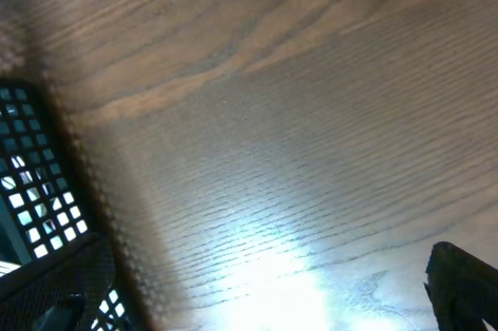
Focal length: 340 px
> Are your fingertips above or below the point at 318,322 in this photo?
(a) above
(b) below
(a) above
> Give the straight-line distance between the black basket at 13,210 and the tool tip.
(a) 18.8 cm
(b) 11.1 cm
(a) 18.8 cm
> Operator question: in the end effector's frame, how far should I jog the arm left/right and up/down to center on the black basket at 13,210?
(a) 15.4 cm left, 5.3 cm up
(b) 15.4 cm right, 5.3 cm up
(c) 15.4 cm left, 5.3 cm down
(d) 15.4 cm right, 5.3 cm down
(c) 15.4 cm left, 5.3 cm down
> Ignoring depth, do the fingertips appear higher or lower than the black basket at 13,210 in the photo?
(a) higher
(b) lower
(b) lower
